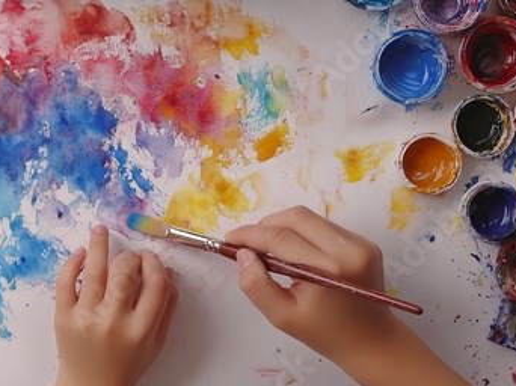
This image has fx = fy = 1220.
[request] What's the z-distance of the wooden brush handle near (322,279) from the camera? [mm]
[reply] About 660 millimetres.
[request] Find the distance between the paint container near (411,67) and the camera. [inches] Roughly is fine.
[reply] Roughly 30 inches.
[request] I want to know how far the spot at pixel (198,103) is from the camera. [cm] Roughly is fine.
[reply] About 74 centimetres.
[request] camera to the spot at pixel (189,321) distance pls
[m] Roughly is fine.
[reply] 0.75 metres from the camera.
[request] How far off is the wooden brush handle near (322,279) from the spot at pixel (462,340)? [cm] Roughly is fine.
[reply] Straight line: 14 centimetres.
